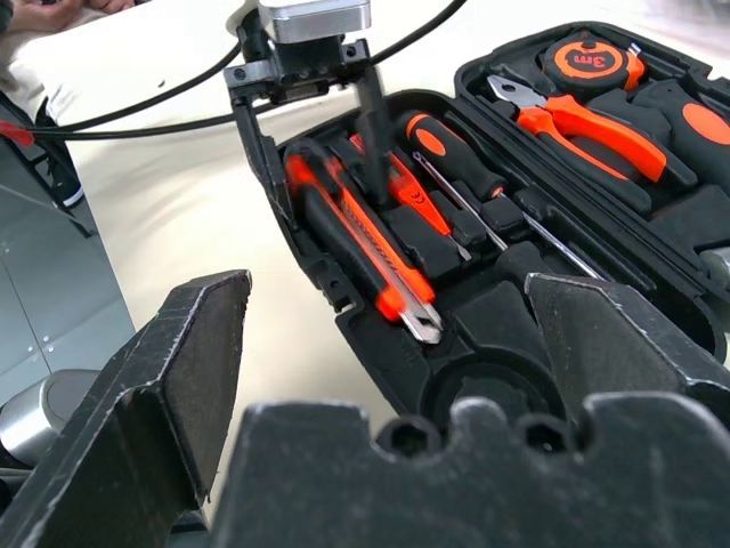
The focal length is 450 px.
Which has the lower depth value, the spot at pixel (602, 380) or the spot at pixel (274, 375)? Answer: spot at pixel (602, 380)
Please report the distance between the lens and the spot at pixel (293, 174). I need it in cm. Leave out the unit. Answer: 26.2
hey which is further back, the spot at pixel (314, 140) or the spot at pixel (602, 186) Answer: spot at pixel (314, 140)
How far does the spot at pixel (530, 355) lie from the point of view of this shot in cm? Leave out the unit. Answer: 19.6
